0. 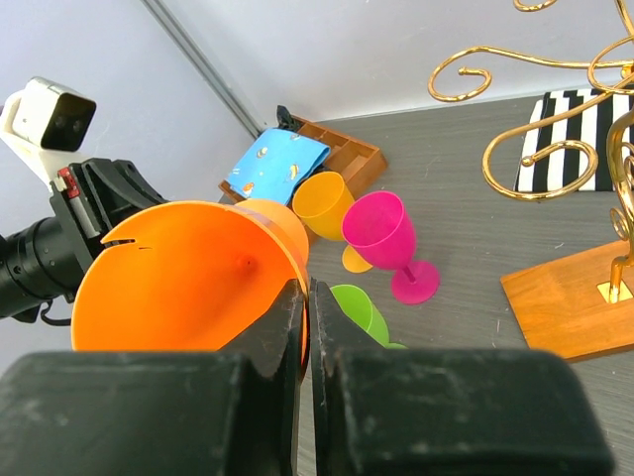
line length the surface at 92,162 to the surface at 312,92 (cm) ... 76.1
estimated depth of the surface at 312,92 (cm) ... 93.7
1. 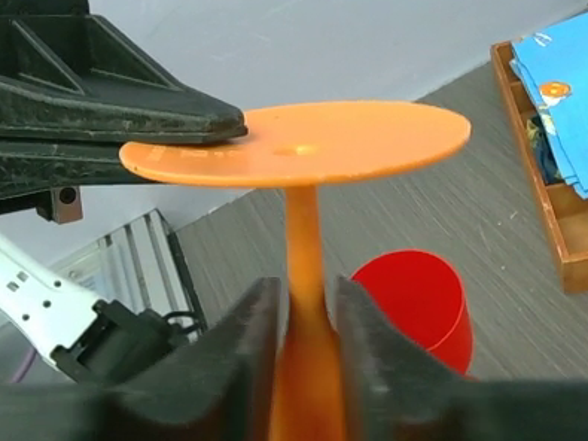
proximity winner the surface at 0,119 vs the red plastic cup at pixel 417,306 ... surface at 0,119
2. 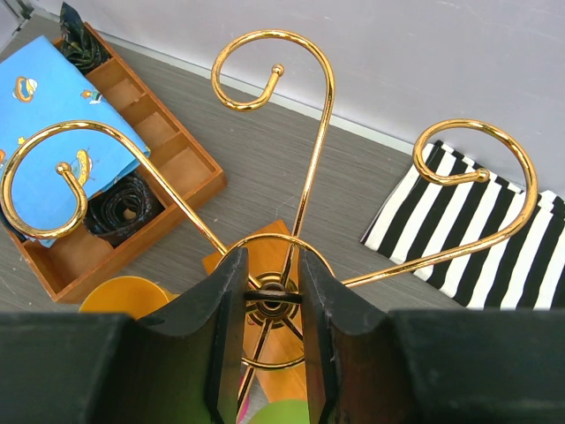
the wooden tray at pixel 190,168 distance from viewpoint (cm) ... 50.7
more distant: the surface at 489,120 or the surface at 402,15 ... surface at 489,120
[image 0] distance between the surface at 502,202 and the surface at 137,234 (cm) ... 56.7
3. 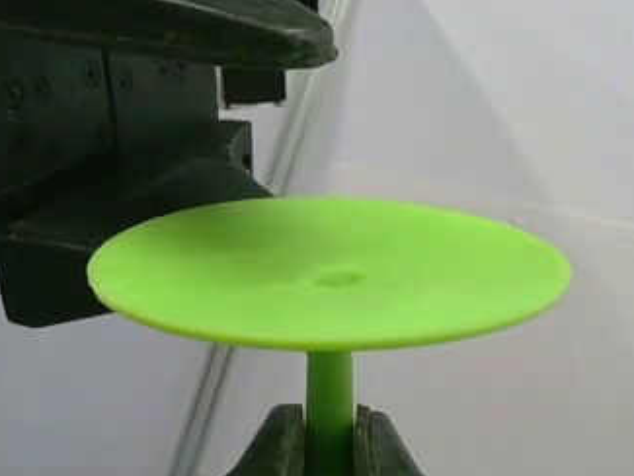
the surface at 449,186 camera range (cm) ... 86.9
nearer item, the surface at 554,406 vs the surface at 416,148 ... surface at 554,406
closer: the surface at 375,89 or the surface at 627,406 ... surface at 627,406
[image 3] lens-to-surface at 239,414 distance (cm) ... 99.7
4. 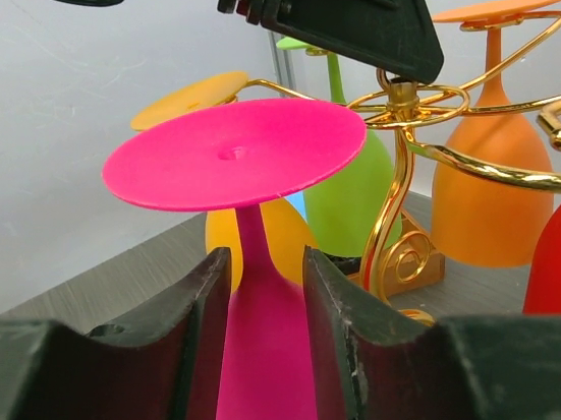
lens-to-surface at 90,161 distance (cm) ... 70.7
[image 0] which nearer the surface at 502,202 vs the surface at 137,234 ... surface at 137,234
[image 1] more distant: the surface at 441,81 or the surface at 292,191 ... surface at 441,81
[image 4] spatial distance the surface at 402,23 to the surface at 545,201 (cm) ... 18.3
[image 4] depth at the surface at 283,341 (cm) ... 13.9
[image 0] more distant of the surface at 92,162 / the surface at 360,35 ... surface at 360,35
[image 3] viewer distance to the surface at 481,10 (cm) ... 90.6
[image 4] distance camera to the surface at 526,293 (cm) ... 23.2
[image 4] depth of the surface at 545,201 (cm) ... 27.2
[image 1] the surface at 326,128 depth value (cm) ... 14.6
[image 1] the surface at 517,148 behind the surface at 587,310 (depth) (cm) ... 15.5
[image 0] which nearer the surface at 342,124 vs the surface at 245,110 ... surface at 342,124
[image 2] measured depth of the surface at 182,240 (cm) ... 48.2
